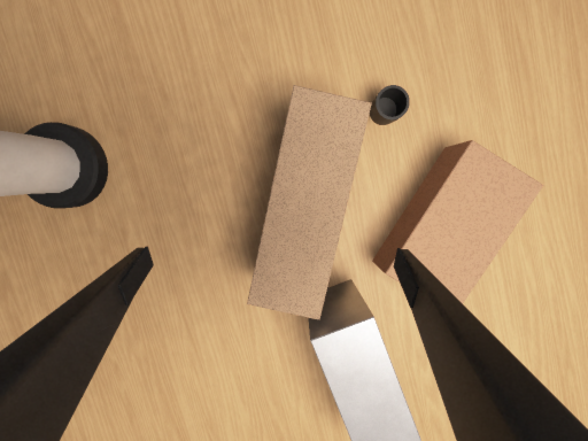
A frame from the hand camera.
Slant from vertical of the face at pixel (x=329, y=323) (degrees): 0
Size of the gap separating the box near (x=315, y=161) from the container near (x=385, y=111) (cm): 1.9
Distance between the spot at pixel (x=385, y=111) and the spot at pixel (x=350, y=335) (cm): 22.8
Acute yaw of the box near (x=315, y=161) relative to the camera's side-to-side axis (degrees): 77
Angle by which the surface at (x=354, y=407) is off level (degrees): 0
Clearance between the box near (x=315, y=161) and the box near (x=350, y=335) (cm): 0.4
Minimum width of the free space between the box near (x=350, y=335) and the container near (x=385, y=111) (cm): 17.1
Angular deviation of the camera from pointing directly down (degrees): 6
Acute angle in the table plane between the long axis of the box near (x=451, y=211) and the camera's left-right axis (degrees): 59
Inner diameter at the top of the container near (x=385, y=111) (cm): 2.7
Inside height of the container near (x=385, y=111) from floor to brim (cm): 2.8
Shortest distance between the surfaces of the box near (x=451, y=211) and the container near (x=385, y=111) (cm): 6.1
